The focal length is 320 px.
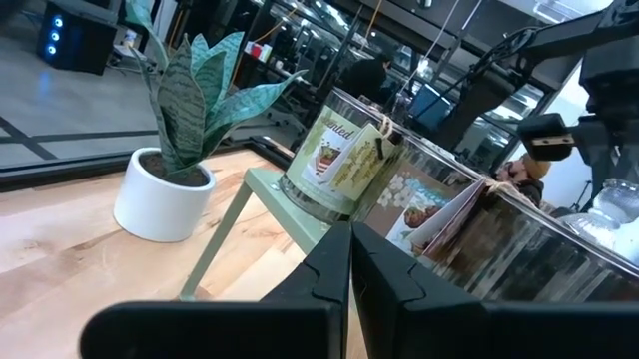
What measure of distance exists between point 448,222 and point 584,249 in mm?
60

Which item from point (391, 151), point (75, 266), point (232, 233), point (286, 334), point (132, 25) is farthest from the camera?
point (132, 25)

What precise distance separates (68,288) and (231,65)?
0.249 metres

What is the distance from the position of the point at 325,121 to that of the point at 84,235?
0.875 ft

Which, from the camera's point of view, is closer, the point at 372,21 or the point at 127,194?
the point at 127,194

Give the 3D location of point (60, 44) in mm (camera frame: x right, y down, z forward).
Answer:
(-2079, -1100, 2543)

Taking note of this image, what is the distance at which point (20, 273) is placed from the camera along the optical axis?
10.00 inches

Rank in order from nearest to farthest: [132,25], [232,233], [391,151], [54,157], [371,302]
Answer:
1. [371,302]
2. [391,151]
3. [232,233]
4. [54,157]
5. [132,25]

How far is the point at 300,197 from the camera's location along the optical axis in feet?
0.806

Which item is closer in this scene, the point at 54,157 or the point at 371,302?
the point at 371,302

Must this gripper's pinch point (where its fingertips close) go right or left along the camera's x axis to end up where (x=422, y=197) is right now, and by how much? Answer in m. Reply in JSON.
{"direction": "right", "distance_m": 0.050}

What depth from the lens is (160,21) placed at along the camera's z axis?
3680mm

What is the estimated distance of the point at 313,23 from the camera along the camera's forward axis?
3608 mm

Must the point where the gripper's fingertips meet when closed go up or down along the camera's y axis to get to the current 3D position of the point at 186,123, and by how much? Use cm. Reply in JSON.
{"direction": "up", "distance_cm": 7.7}

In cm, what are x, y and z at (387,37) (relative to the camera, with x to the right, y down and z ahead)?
(74.4, -163.3, 361.9)

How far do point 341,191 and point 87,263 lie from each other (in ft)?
0.799

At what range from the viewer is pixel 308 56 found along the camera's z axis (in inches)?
144.61

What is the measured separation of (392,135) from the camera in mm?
226

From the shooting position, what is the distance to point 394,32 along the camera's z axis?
367.6 centimetres

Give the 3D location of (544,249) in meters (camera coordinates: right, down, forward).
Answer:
(0.103, 0.031, 0.148)

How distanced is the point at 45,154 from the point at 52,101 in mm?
734

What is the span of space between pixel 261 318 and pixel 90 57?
3579 millimetres

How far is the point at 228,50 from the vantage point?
1.055ft

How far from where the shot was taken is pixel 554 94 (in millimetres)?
3530

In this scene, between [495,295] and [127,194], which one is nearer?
[495,295]

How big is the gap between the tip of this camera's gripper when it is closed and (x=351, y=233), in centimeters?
1.5

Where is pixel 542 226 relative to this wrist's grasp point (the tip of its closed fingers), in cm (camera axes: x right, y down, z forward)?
(9.2, 0.2, 3.9)
